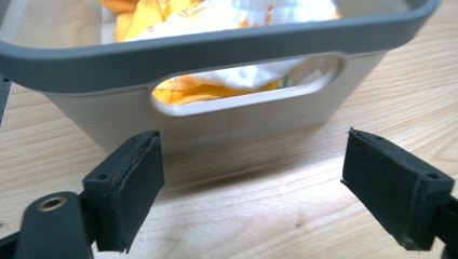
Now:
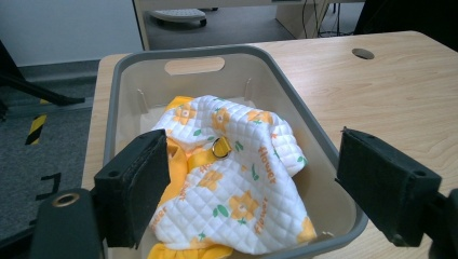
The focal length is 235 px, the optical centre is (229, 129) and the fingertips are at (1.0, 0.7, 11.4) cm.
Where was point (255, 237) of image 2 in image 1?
[254, 67]
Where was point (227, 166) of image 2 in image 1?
[215, 3]
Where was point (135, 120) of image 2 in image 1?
out of view
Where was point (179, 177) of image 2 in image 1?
[151, 23]
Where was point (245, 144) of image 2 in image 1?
out of view
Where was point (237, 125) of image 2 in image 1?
out of view
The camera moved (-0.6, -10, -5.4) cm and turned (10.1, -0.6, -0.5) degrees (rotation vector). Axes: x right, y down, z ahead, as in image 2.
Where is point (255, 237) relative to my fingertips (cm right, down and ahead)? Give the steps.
Match in image 1: (254, 67)
Lens distortion: small
Corrected for the turn = (254, 67) rotated by (-10.1, 0.6, 0.5) degrees = (256, 110)
Shift in y = 110 - 237 = -127 px
Pixels from centre = 110 - 129 = -19 px
Depth = (focal length * move down - pixels from centre * move ahead) / shift = (235 * (-10) - (-19) * (-5.4)) / (-127) = (-2350 - 102.6) / (-127) = -2452.6 / (-127) = 19.3 cm
Right of the camera = (x - centre x) * depth / focal length = (255 - 229) * 19.3 / 235 = 2.1 cm
Down from the camera = (y - centre y) * depth / focal length = (237 - 129) * 19.3 / 235 = 8.9 cm
From the fingertips = (right, down, depth) - fingertips = (2.1, 8.9, 19.3) - (1.0, 0.7, 11.4) = (1.1, 8.2, 7.9) cm
Is that point where the fingertips would close? no
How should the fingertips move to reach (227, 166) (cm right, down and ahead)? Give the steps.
Match in image 1: (215, 3)
Lens distortion: small
Corrected for the turn = (215, 3) rotated by (-10.1, 0.6, 0.5) degrees = (219, 52)
Shift in y = 52 - 166 = -114 px
Pixels from centre = 52 - 129 = -77 px
Depth = (focal length * move down - pixels from centre * move ahead) / shift = (235 * (-10) - (-77) * (-5.4)) / (-114) = (-2350 - 415.8) / (-114) = -2765.8 / (-114) = 24.3 cm
Right of the camera = (x - centre x) * depth / focal length = (227 - 229) * 24.3 / 235 = -0.2 cm
Down from the camera = (y - centre y) * depth / focal length = (166 - 129) * 24.3 / 235 = 3.8 cm
From the fingertips = (right, down, depth) - fingertips = (-0.2, 3.8, 24.3) - (1.0, 0.7, 11.4) = (-1.2, 3.1, 12.9) cm
Is that point where the fingertips would close? no
